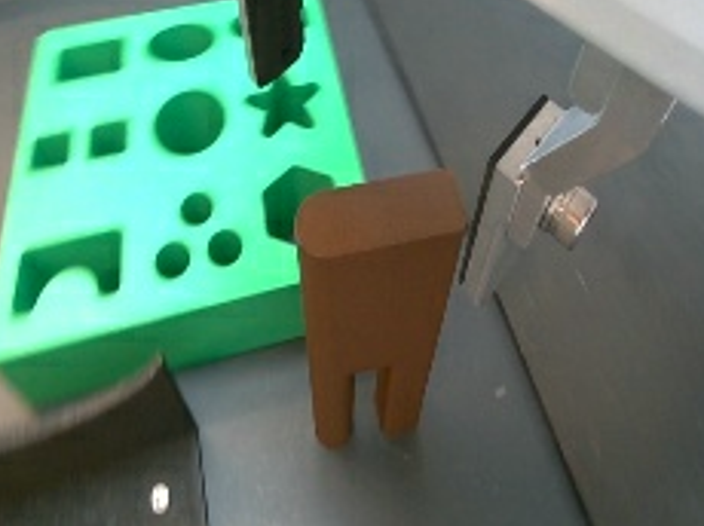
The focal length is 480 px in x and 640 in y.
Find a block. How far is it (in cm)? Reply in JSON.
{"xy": [154, 197], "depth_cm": 31.0}
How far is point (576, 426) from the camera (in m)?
0.277
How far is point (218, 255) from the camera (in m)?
0.306
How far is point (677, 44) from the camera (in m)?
0.064
